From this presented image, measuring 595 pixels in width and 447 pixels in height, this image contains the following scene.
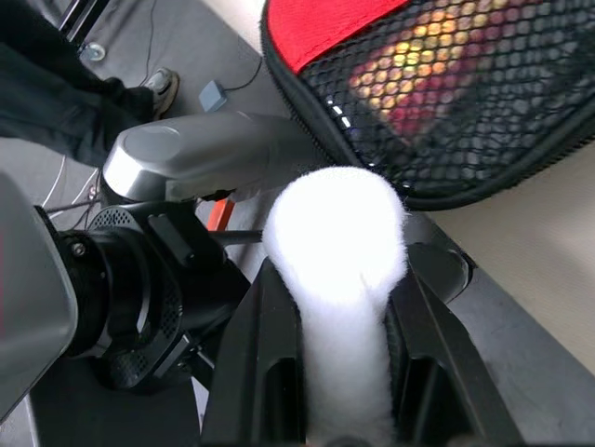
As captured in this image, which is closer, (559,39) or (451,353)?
(451,353)

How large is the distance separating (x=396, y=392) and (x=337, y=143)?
0.082 m

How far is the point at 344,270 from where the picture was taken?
6.8 centimetres

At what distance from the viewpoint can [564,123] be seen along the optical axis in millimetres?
98

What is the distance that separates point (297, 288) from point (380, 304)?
16mm

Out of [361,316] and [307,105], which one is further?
[307,105]

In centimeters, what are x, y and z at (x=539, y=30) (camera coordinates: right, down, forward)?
(7.1, -5.5, 10.3)

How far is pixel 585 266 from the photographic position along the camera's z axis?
0.125 metres

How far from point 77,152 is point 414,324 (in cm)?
116.8

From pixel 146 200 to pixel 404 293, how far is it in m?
0.303

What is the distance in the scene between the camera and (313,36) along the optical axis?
0.129 metres

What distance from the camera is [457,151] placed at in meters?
0.108

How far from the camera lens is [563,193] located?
12.7 cm

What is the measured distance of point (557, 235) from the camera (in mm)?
128

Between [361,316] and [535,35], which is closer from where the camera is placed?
[361,316]

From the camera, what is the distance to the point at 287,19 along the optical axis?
134 millimetres

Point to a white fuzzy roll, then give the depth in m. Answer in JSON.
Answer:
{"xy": [339, 242], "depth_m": 0.069}

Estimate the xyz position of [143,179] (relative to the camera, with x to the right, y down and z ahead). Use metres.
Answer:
(-0.130, -0.039, 0.323)
